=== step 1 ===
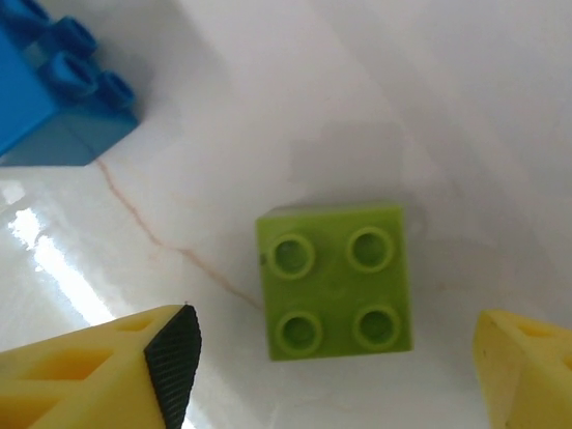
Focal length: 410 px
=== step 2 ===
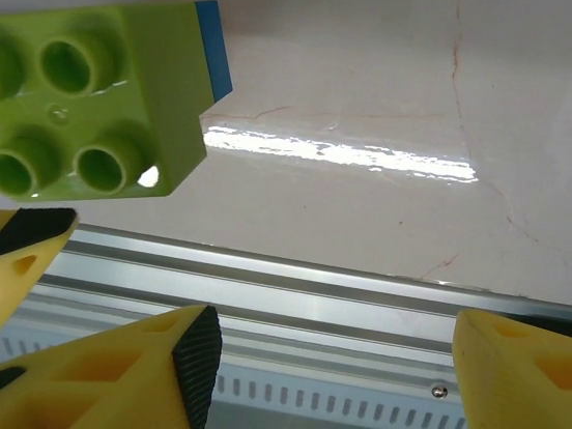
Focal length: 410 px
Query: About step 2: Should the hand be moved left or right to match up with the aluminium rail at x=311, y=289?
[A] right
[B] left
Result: [B] left
